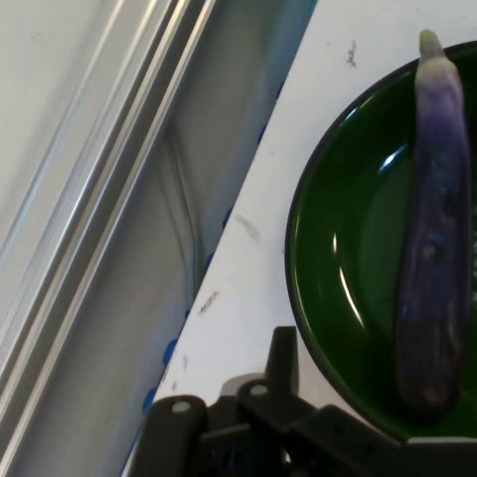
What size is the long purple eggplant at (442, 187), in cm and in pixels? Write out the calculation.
True size ~ 18.2 cm
Endpoints: (424, 414), (453, 64)
Apparent size = sqrt((453 - 424)**2 + (414 - 64)**2) = 351 px
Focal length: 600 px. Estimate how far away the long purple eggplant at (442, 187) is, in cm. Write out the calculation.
Distance from the camera = focal length * true size / apparent size = 600 * 18.2 / 351 = 31.1 cm
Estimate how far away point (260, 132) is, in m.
0.77
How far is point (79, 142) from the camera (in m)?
0.47
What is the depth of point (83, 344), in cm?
64.0
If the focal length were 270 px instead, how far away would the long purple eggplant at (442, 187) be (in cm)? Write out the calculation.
Distance from the camera = focal length * true size / apparent size = 270 * 18.2 / 351 = 14.0 cm
